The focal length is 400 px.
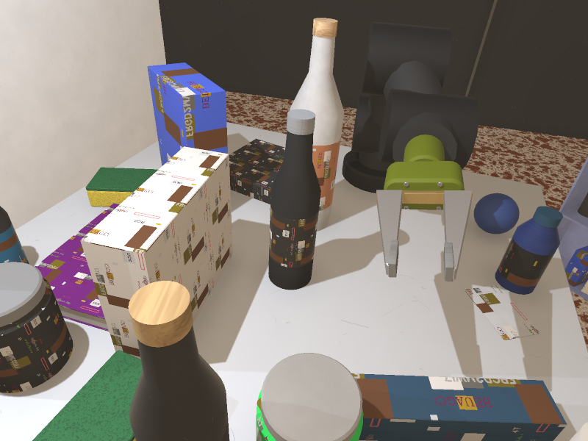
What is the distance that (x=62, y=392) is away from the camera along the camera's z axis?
404mm

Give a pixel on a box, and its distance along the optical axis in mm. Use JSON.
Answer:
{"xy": [456, 409], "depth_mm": 370}

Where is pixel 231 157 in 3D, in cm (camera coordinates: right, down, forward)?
(-11.9, -12.0, 77.2)

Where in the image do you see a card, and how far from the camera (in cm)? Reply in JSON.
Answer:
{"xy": [502, 312], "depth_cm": 52.6}

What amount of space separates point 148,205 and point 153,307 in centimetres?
21.4

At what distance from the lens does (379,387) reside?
383mm

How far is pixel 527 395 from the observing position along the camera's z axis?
0.386m

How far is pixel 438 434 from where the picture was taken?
37.6cm

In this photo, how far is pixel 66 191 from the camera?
78.4cm

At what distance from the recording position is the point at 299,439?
11.14 inches

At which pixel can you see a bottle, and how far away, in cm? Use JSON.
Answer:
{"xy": [173, 371], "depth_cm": 21.7}

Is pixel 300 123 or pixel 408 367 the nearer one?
pixel 300 123

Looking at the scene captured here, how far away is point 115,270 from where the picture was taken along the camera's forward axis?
14.15 inches

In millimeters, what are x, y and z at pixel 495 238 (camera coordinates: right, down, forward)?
(328, 29, 660)

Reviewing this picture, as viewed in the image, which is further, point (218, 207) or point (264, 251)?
point (264, 251)

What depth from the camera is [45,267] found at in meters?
0.514

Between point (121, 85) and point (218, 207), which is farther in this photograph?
point (121, 85)

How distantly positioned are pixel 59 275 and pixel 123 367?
187 mm

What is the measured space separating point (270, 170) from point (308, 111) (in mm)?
309

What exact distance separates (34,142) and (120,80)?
235 millimetres
